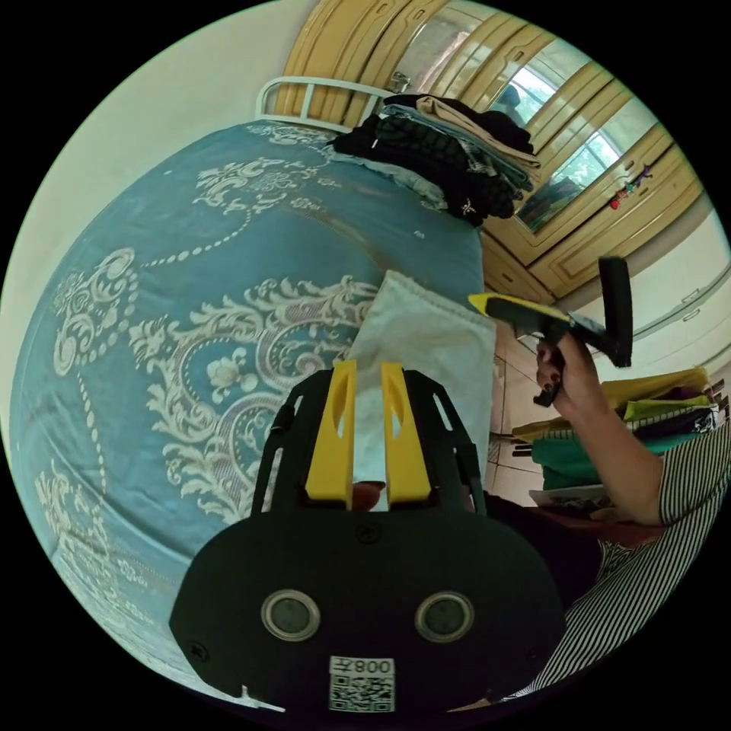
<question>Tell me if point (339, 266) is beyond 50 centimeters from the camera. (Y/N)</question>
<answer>N</answer>
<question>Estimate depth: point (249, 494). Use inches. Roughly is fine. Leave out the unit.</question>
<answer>8</answer>
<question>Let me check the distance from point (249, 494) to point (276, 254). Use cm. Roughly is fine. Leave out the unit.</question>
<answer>37</answer>
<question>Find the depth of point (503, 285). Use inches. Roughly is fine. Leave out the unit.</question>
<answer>51</answer>
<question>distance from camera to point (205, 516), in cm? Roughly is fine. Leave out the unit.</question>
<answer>19</answer>
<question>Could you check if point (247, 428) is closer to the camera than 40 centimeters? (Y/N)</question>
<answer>Y</answer>
